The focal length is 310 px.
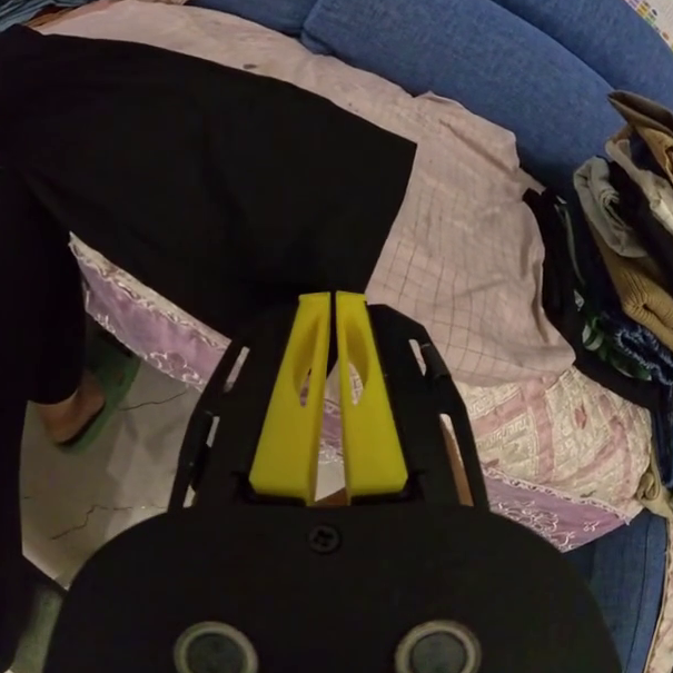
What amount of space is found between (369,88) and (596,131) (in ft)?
1.949

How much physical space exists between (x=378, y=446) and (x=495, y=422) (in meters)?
0.328

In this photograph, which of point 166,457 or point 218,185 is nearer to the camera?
point 218,185

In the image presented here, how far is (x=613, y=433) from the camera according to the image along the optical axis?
0.385m

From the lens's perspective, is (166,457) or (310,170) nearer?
(310,170)

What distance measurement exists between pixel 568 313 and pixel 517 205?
290 millimetres

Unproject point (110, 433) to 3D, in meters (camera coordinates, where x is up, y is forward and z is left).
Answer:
(-0.268, 0.693, 0.596)

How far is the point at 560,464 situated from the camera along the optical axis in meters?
0.366

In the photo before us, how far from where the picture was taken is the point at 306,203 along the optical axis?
322mm

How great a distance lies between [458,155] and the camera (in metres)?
0.539

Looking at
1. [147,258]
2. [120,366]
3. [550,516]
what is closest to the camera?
[147,258]

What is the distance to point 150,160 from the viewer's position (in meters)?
0.276

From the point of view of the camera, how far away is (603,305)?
1.169 feet

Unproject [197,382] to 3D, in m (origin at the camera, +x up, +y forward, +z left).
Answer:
(-0.061, 0.383, 0.179)

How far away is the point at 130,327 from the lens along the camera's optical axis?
33.7 cm

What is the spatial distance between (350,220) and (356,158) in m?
0.125

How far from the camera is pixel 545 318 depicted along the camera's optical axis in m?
0.368

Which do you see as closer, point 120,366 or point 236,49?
point 236,49

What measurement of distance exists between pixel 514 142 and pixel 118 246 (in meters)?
0.782

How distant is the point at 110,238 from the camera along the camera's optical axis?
0.241 m

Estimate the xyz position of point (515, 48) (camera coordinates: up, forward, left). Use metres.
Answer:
(0.669, 0.460, -0.422)

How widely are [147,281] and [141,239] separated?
0.135 ft

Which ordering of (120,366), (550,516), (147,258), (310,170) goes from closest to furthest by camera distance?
1. (147,258)
2. (310,170)
3. (550,516)
4. (120,366)
